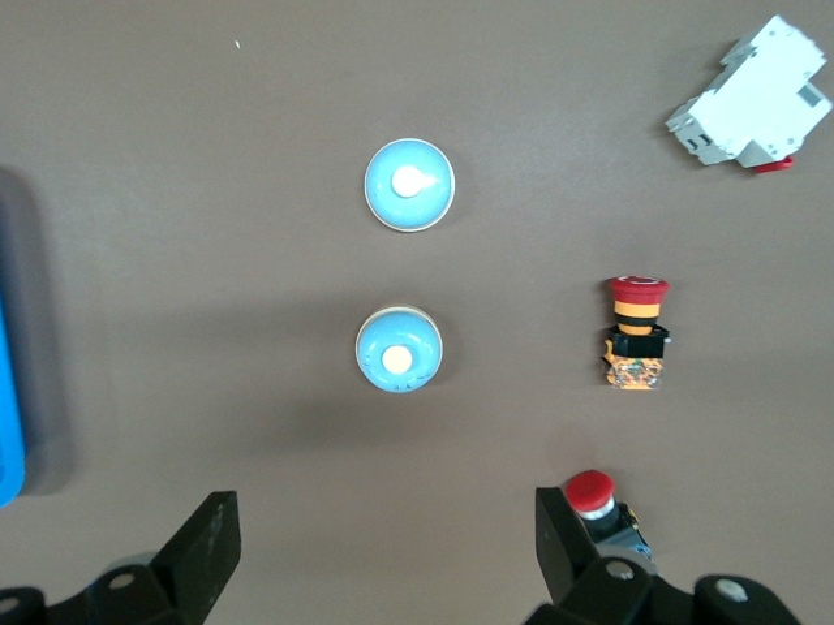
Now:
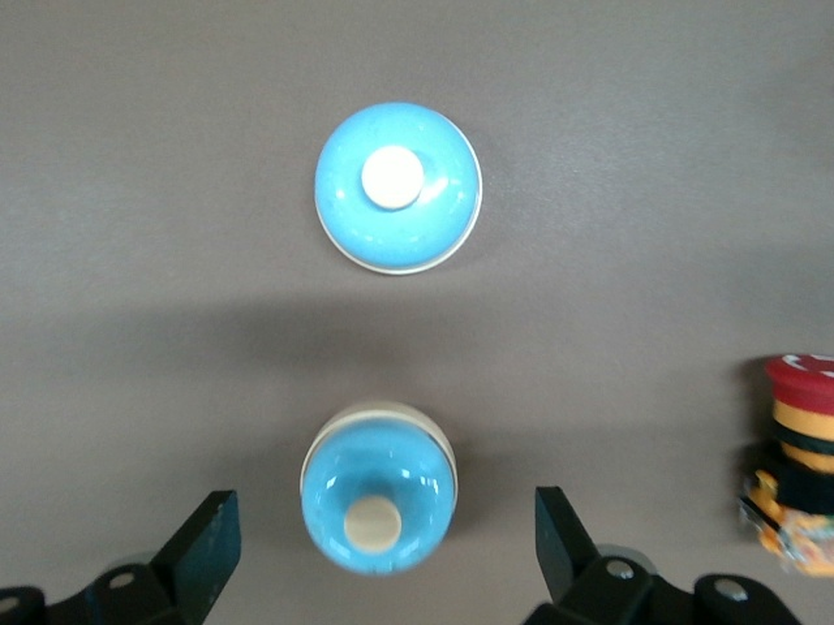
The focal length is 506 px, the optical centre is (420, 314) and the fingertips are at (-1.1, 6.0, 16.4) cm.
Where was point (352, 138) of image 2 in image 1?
[386, 160]
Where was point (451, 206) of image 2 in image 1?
[437, 194]
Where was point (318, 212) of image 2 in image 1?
[366, 198]
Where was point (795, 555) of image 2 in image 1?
[619, 380]
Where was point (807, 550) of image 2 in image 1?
[624, 376]
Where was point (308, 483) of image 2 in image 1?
[361, 345]
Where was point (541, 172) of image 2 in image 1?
[488, 174]
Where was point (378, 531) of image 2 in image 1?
[400, 365]
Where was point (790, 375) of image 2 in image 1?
[622, 285]
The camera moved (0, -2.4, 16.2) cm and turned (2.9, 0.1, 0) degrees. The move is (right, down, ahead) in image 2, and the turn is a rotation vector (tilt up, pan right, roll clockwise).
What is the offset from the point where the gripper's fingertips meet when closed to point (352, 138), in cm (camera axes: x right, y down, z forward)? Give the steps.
Match in image 1: (386, 160)
Lens distortion: small
Corrected for the turn = (386, 160) rotated by (-2.9, -0.1, 0) degrees = (386, 188)
Parallax in y = 188 − 138 = 50 px
Pixels from centre = 188 − 314 = -126 px
Depth = (focal length × move down − pixels from centre × move ahead) / parallax = (506 × (-2.4) − (-126) × 16.2) / 50 = (-1214.4 − (-2041.2)) / 50 = 826.8 / 50 = 16.5 cm
Right of the camera = (x − centre x) × depth / focal length = (352 − 420) × 16.5 / 506 = -2.2 cm
Down from the camera = (y − centre y) × depth / focal length = (138 − 314) × 16.5 / 506 = -5.7 cm
From the fingertips = (right, down, depth) − fingertips = (-2.2, -5.7, 16.5) − (-1.1, 6.0, 16.4) = (-1.1, -11.7, 0.1) cm
Between the fingers? no
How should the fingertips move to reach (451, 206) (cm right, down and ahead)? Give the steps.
Match in image 1: (437, 194)
Lens distortion: small
Corrected for the turn = (437, 194) rotated by (-2.9, -0.1, 0) degrees = (436, 221)
Parallax in x = 436 − 451 = -15 px
Pixels from centre = 436 − 420 = 16 px
Depth = (focal length × move right − pixels from centre × move ahead) / parallax = (506 × 0 − 16 × 16.2) / (-15) = (0 − 259.2) / (-15) = -259.2 / (-15) = 17.3 cm
Right of the camera = (x − centre x) × depth / focal length = (451 − 420) × 17.3 / 506 = 1.1 cm
Down from the camera = (y − centre y) × depth / focal length = (206 − 314) × 17.3 / 506 = -3.7 cm
From the fingertips = (right, down, depth) − fingertips = (1.1, -3.7, 17.3) − (-1.1, 6.0, 16.4) = (2.2, -9.7, 0.9) cm
Between the fingers? no
